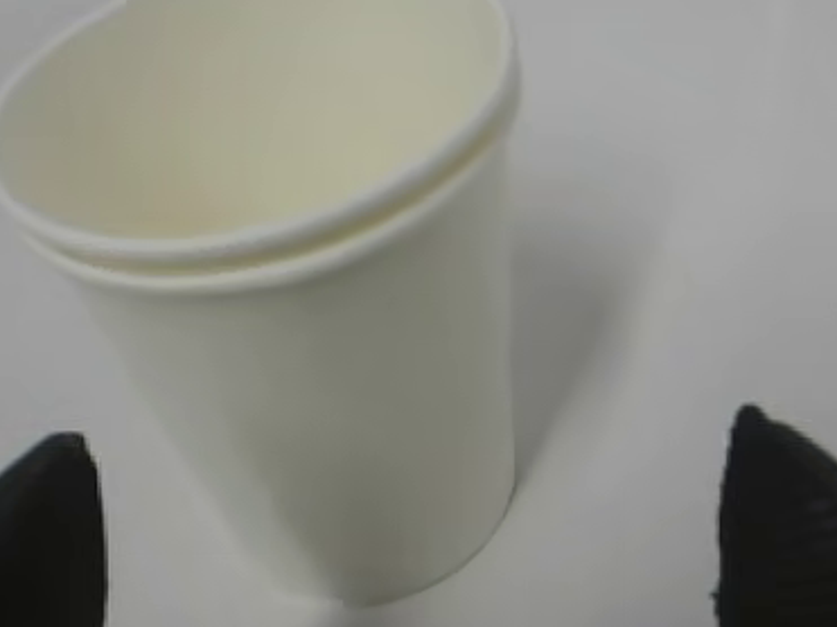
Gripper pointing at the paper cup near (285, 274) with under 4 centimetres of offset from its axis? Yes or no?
yes
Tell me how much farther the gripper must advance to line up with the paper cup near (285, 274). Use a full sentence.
The along-axis distance from the fingertips to the paper cup near (285, 274) works out to 18 millimetres.
